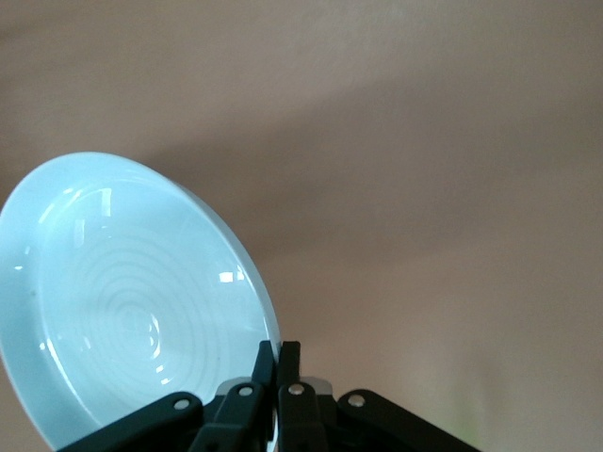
Comparing how far the point at (x=296, y=282) and the point at (x=175, y=77) are from the camera, the nearer is the point at (x=175, y=77).
Seen from the camera, the point at (x=17, y=342) lies at a depth of 19.5 cm.
The 3D distance between the point at (x=24, y=277) and the point at (x=414, y=256) comes to 34.8 cm.
A string stretched from the point at (x=331, y=99) to the point at (x=17, y=342) would measure 29.7 cm.
Looking through the camera, the point at (x=414, y=256) is about 40.9 cm away.
Of the point at (x=24, y=277) and the point at (x=331, y=99), the one in front from the camera's view is the point at (x=24, y=277).
